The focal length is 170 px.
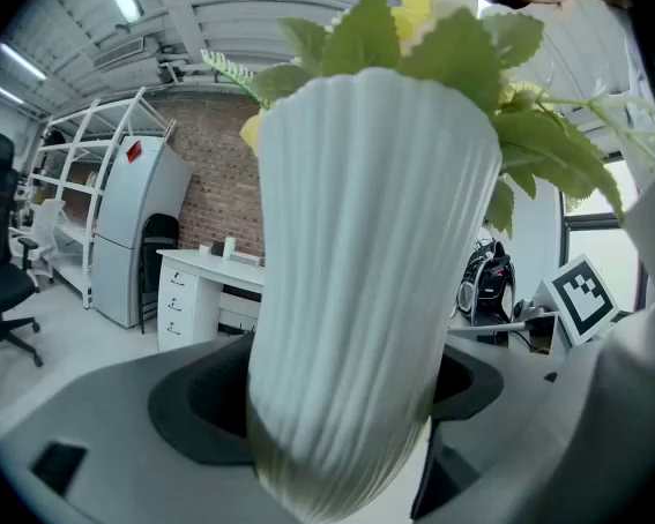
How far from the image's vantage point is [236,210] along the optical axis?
163.6cm

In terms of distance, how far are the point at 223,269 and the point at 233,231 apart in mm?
646

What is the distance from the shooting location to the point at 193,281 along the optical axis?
1.08 m

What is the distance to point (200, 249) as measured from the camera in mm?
1473

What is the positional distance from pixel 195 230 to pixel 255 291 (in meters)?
1.16

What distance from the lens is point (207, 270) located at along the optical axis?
106.7 cm

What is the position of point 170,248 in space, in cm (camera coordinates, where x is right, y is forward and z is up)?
(-159.8, 143.6, 11.9)

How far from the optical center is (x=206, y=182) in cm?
156.6

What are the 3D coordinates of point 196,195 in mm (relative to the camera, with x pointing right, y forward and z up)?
(-1409, 1560, 699)

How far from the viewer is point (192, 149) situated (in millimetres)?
1501

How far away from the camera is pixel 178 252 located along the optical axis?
1.24 m

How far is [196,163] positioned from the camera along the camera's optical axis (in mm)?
1528

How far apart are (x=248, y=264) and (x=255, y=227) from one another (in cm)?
41.4

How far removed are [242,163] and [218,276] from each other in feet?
4.19

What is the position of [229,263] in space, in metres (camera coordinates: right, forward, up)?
(-0.820, 1.357, -0.019)

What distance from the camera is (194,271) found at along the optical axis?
1067 mm

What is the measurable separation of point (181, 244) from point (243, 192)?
34.52 inches
